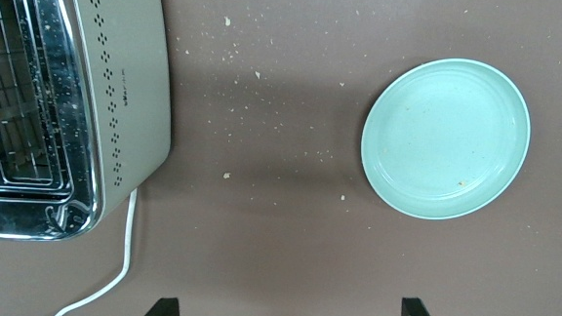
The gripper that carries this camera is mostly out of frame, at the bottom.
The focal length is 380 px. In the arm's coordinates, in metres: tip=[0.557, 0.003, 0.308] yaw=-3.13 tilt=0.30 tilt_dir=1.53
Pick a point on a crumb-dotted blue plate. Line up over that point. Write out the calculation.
Crumb-dotted blue plate: pixel (445, 135)
Spot straight below the gripper: (309, 115)
Offset right in the picture ≈ 0.166 m
Offset up in the picture ≈ -0.027 m
Picture right, in the arm's axes = (cos(yaw), sin(yaw)) = (cos(-3.13), sin(-3.13)) = (-1.000, -0.012)
Picture up, in the arm's axes = (-sin(yaw), cos(yaw)) = (0.012, -1.000)
Move = offset right × picture right + offset up × picture up = 0.166 × (-1.000, -0.012) + (-0.027) × (0.012, -1.000) = (-0.166, 0.025) m
Goal = tip + move = (0.557, 0.003) + (-0.166, 0.025) = (0.391, 0.028) m
Length of the move = √((-0.166)² + 0.025²) = 0.168 m
Lined up already (within 0.02 m)? 0.168 ≥ 0.02, so no
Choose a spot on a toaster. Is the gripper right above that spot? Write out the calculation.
Toaster: pixel (85, 117)
Spot straight below the gripper: (309, 115)
Offset right in the picture ≈ -0.158 m
Offset up in the picture ≈ 0.050 m
Picture right, in the arm's axes = (cos(yaw), sin(yaw)) = (cos(-3.13), sin(-3.13)) = (-1.000, -0.012)
Picture up, in the arm's axes = (-sin(yaw), cos(yaw)) = (0.012, -1.000)
Move = offset right × picture right + offset up × picture up = -0.158 × (-1.000, -0.012) + 0.050 × (0.012, -1.000) = (0.159, -0.048) m
Goal = tip + move = (0.557, 0.003) + (0.159, -0.048) = (0.716, -0.045) m
Length of the move = √(0.159² + (-0.048)²) = 0.166 m
Lined up (within 0.02 m)? 0.166 ≥ 0.02, so no
